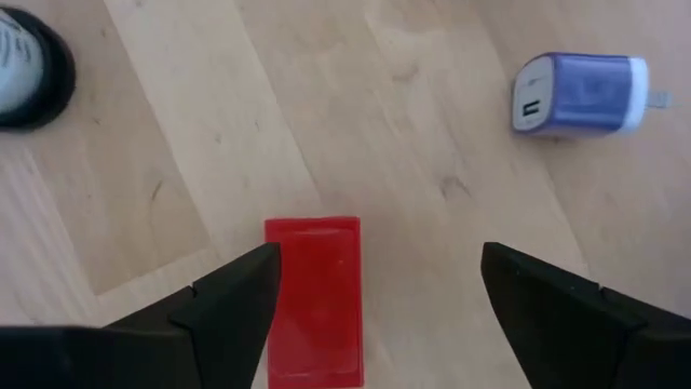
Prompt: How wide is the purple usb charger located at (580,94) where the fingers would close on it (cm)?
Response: I'd put it at 2.8 centimeters.

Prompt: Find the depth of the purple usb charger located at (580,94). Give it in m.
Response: About 0.119 meters from the camera.

